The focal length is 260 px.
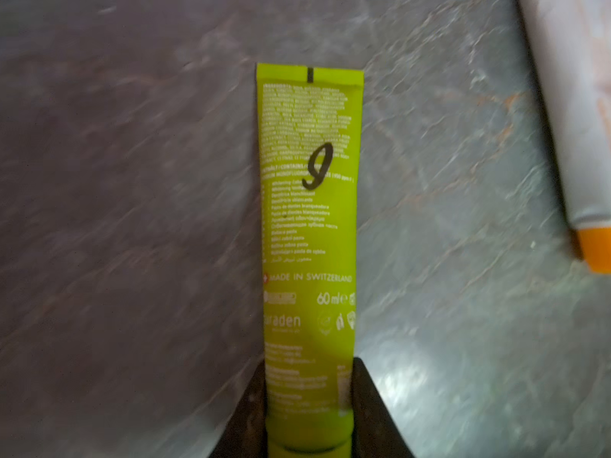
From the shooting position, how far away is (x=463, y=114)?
120mm

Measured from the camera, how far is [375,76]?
0.116m

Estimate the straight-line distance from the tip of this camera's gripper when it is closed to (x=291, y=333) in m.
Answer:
0.022

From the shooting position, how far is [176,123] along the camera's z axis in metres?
0.105

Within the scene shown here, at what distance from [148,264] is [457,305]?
0.436ft

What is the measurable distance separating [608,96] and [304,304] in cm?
14.9

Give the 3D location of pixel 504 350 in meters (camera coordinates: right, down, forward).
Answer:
(0.092, 0.053, 0.118)

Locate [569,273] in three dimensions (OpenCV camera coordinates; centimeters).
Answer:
(13.0, 2.1, 12.4)

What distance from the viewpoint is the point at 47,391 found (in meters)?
0.096

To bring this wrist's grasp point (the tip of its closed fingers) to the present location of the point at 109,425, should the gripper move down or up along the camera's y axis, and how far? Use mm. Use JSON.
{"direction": "down", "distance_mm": 19}

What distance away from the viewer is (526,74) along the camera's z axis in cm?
12.6

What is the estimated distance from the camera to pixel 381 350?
0.111 m

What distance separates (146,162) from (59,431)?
0.323ft

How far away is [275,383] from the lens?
83 millimetres

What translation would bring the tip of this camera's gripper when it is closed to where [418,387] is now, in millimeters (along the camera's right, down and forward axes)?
(48, 15, 17)

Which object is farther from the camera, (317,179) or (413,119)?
(413,119)

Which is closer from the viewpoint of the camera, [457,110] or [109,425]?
[109,425]

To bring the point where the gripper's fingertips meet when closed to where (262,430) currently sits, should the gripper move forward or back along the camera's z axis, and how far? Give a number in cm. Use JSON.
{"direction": "back", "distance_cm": 1.7}

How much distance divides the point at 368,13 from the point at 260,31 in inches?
1.99

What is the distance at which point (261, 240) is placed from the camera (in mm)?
107

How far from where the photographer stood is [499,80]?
0.124 m

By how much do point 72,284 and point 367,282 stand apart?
11.5 centimetres

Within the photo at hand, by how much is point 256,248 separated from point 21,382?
3.72 inches

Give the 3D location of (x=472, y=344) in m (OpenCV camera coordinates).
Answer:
(0.076, 0.049, 0.116)
